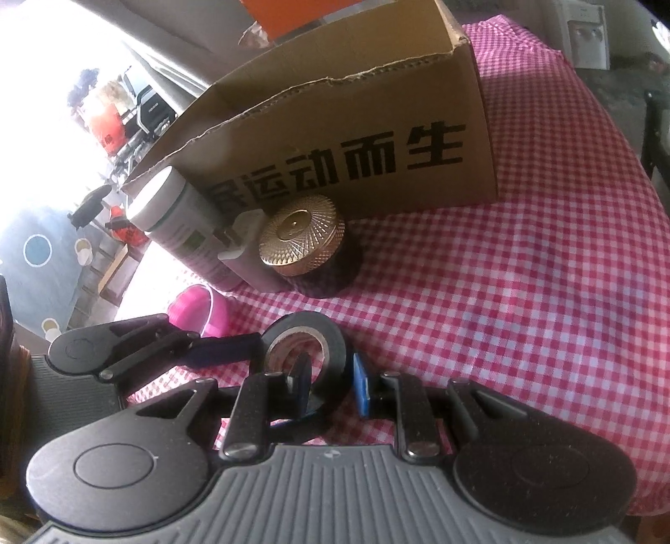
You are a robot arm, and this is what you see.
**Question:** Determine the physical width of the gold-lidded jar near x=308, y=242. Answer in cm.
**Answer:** approximately 4.7 cm

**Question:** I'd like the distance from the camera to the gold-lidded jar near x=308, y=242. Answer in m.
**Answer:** approximately 0.170 m

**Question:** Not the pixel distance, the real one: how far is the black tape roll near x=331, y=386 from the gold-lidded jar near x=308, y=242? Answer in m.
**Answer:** approximately 0.078 m

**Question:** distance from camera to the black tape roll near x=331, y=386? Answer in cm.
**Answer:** approximately 13.5 cm

